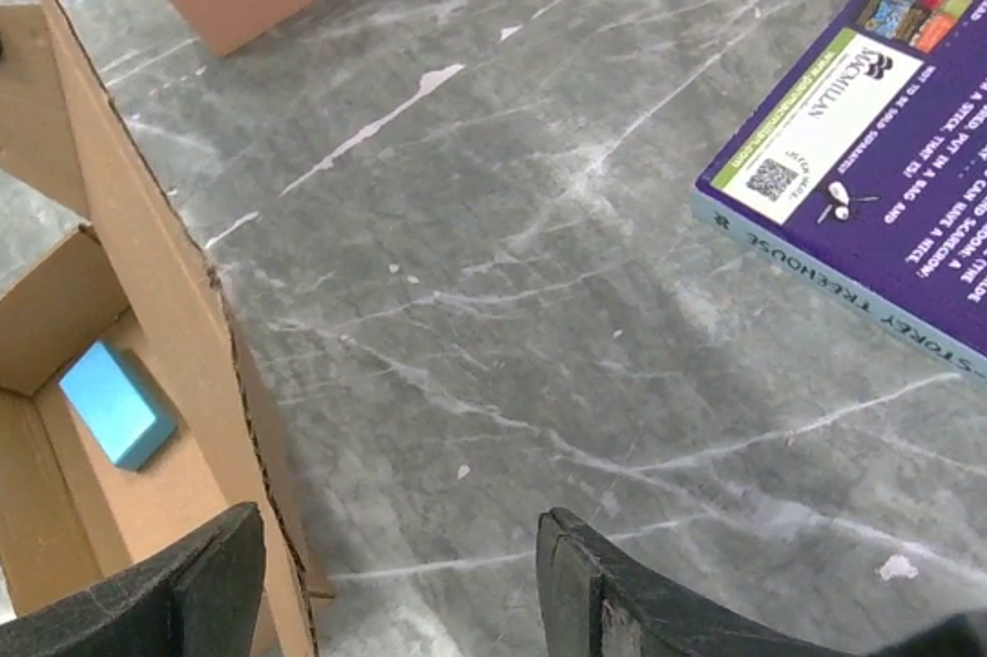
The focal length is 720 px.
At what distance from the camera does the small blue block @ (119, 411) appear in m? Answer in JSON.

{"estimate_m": 0.310}

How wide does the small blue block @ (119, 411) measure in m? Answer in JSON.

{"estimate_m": 0.031}

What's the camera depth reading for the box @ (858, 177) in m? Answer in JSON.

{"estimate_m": 0.226}

